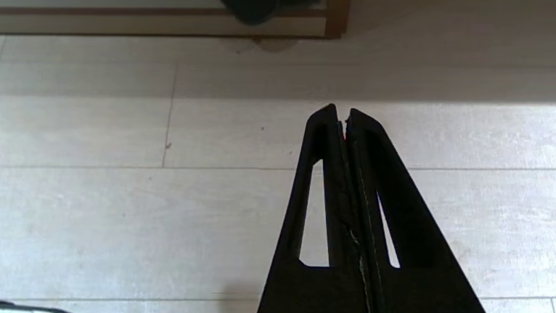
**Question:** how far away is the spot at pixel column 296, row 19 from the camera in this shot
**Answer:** 80.1 centimeters

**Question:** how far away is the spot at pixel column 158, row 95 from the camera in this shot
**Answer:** 80.6 centimeters

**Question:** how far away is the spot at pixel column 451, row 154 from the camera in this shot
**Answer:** 75.5 centimeters

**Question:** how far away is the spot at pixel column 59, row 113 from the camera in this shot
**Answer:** 79.7 centimeters

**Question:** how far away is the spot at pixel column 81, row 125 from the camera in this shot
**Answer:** 78.8 centimeters

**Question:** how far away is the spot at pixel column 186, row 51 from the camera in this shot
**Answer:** 83.8 centimeters

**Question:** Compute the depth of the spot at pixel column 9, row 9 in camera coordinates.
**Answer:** 79.5 centimeters

